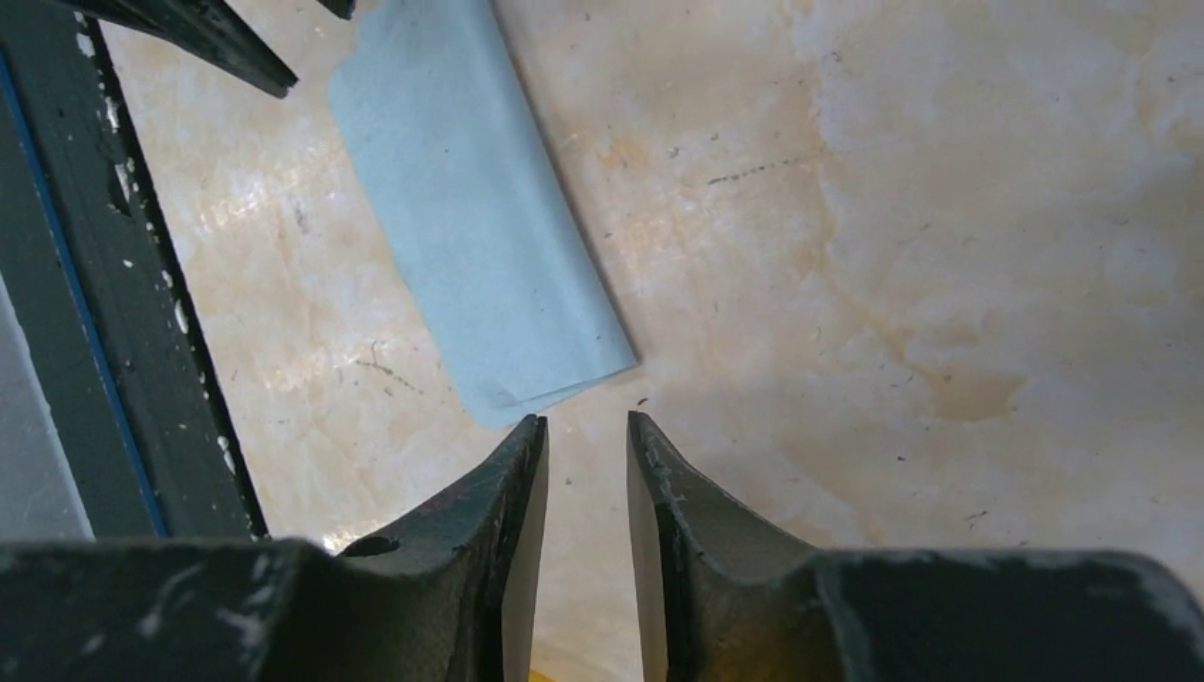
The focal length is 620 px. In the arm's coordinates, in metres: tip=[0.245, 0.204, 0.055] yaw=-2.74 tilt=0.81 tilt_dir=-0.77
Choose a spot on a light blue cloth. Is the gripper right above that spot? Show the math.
Light blue cloth: pixel (428, 103)
Where the gripper would land: (641, 394)
Error right in the picture ≈ -0.075 m
Error up in the picture ≈ 0.092 m
Picture right, in the arm's axes = (cos(yaw), sin(yaw)) = (cos(-2.74), sin(-2.74)) = (-0.920, -0.391)
Picture up, in the arm's axes = (-sin(yaw), cos(yaw)) = (0.391, -0.920)
Move = error right × picture right + error up × picture up = -0.075 × (-0.920, -0.391) + 0.092 × (0.391, -0.920) = (0.105, -0.055) m
New position = tip + move = (0.245, 0.204) + (0.105, -0.055) = (0.350, 0.149) m
Distance to move = √(0.105² + (-0.055)²) = 0.119 m
Lined up (within 0.02 m)? 0.119 ≥ 0.02, so no
